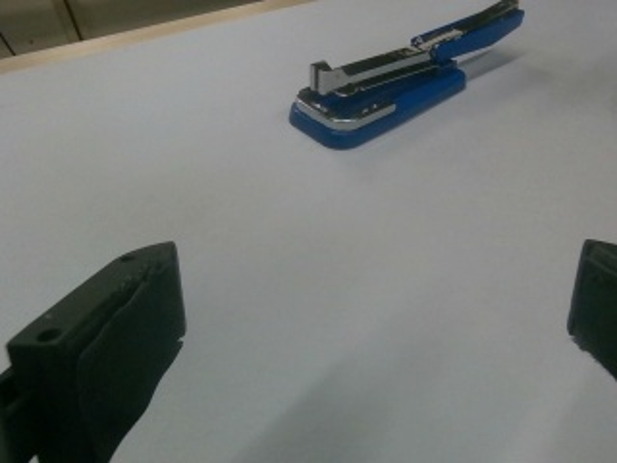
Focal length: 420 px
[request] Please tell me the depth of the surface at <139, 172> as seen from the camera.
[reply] 24.0 cm
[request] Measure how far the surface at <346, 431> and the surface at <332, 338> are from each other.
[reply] 3.5 cm
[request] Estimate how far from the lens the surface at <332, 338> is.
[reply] 16.1 cm
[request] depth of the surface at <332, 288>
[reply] 17.8 cm
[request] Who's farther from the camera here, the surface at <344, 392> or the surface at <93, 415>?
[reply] The surface at <344, 392>
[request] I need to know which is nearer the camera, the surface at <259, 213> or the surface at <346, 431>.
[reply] The surface at <346, 431>
